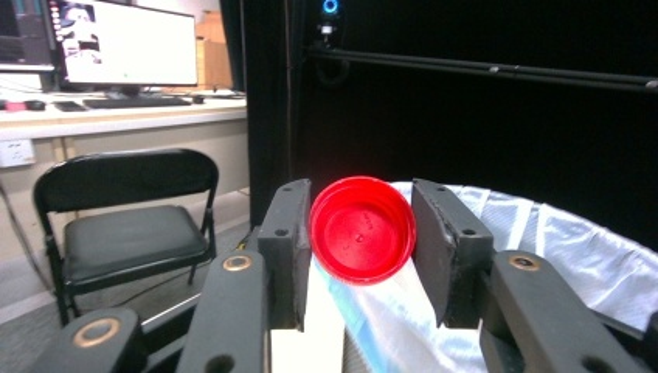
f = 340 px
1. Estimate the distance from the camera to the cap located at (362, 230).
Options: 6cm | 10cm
10cm
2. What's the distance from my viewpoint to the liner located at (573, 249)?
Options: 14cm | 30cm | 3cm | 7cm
30cm
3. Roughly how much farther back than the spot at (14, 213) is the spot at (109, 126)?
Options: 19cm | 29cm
19cm
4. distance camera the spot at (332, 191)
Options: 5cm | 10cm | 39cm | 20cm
10cm
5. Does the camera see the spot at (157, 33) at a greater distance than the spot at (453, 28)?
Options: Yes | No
Yes
